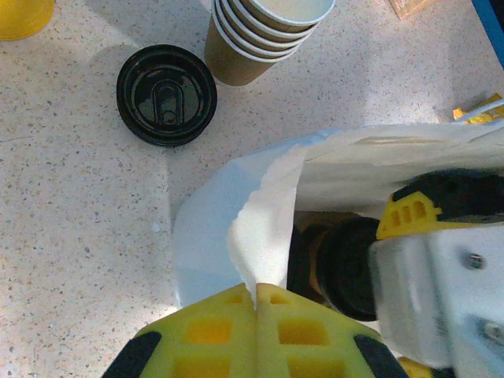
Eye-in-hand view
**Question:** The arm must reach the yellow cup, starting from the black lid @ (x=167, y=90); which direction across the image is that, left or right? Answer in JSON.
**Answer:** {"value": "left"}

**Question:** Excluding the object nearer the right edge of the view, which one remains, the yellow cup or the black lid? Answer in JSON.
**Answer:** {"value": "the yellow cup"}

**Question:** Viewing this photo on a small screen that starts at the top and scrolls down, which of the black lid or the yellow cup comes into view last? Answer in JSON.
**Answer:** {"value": "the black lid"}

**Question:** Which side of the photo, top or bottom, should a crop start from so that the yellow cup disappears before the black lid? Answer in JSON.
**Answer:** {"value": "top"}

